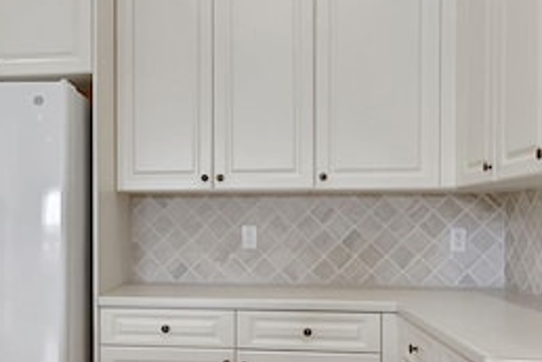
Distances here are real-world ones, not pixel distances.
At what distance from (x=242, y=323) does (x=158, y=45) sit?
1267 mm

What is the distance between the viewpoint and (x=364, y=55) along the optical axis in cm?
300

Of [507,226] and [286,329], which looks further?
[507,226]

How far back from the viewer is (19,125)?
2485 millimetres

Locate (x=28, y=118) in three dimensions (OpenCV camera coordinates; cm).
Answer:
(-92, -23, 249)

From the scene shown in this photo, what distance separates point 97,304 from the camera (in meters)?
2.73

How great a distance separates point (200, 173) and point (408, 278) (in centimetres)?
108

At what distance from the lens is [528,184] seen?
2671 mm

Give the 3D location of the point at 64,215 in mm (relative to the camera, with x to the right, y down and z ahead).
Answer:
(-786, 131, 2501)

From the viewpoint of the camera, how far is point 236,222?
3.26 metres

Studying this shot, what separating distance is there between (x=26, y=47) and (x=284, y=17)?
3.65 ft

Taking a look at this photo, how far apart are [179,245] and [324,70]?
3.51ft

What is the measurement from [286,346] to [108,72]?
53.6 inches

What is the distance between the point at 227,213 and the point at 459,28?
1296mm

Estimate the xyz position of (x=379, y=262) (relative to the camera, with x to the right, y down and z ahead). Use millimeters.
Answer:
(486, 376, 3248)

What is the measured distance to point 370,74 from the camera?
3.00 metres

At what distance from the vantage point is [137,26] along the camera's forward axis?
3.01m

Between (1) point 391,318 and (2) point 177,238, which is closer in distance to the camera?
(1) point 391,318

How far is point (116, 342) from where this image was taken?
2.72 m

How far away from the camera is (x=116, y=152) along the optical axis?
9.85 ft

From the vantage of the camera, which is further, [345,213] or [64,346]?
[345,213]
